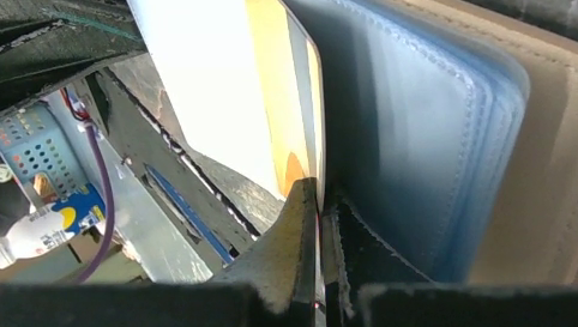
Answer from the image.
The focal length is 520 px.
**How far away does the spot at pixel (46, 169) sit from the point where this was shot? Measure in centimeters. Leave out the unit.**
80.1

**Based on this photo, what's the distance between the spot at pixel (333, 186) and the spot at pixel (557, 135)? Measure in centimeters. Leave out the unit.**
6.4

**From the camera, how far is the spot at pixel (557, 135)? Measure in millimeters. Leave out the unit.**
77

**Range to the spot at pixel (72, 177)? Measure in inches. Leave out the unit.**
32.9

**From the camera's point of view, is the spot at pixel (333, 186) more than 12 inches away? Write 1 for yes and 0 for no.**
0

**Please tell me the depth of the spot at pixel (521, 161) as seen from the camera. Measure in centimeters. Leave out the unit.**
8.6

